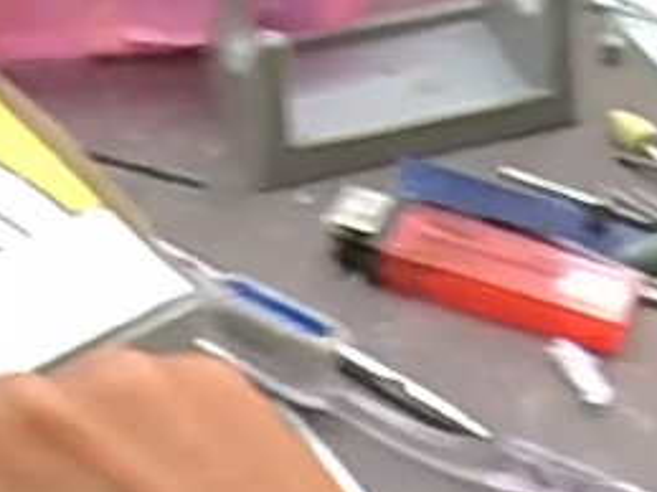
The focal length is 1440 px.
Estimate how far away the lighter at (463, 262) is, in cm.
36.3
